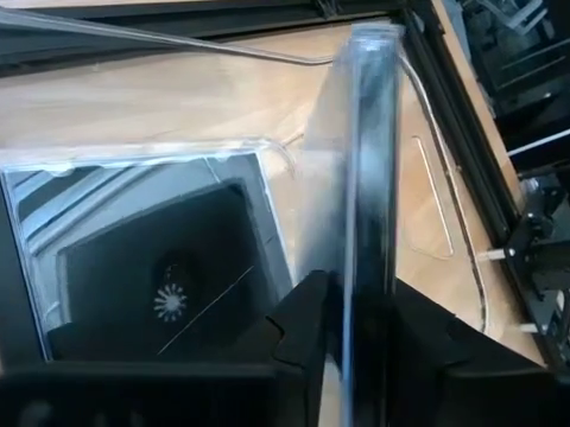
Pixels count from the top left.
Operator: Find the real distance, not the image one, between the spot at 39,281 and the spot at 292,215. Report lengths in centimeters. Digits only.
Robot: 16.1
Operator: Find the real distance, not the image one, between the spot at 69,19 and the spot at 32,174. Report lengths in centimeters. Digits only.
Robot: 8.3
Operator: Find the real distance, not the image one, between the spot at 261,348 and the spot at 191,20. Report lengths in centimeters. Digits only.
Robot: 24.9
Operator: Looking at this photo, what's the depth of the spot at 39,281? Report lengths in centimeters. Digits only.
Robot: 17.2
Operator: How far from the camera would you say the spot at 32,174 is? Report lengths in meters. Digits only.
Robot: 0.182
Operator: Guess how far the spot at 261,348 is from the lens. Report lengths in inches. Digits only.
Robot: 2.5
